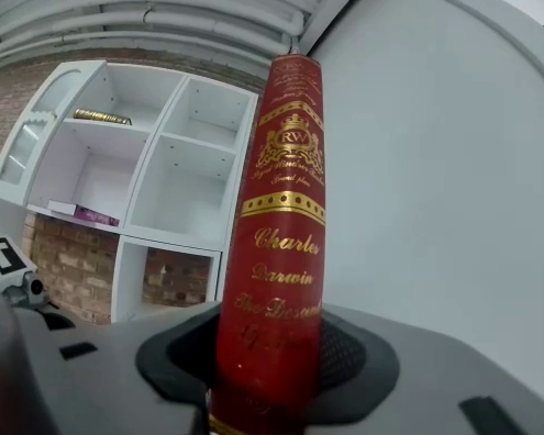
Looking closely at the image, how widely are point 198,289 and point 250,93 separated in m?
0.874

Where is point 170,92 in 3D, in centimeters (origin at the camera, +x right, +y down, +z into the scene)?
(-44.3, -55.7, 56.9)

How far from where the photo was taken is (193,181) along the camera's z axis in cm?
67.9

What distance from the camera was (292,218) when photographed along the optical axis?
0.083 metres

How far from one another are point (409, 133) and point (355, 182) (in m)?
0.213

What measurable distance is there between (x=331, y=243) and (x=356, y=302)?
0.207 meters

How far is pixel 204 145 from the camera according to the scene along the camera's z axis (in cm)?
48.9

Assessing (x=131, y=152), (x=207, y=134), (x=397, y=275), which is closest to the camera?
(x=397, y=275)

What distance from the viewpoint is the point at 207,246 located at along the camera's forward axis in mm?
442

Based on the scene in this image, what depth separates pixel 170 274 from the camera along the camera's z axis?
633 mm

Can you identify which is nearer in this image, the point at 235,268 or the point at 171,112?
the point at 235,268

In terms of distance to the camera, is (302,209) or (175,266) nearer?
(302,209)

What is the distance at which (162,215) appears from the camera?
23.73 inches

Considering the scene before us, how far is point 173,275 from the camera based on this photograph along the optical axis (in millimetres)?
635

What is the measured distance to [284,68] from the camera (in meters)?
0.122

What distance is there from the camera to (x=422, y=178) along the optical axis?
0.302m

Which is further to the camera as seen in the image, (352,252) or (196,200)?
(196,200)

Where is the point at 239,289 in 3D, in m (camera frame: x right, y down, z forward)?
(-0.016, 0.036, 0.078)

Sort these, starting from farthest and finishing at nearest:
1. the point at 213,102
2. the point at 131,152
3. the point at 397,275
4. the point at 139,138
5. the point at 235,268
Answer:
the point at 213,102 → the point at 131,152 → the point at 139,138 → the point at 397,275 → the point at 235,268

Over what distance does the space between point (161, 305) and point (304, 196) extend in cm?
80.0

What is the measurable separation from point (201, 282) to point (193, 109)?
2.640ft

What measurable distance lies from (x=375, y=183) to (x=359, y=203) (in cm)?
7.3

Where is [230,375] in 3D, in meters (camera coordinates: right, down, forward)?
(-0.021, 0.080, 0.064)
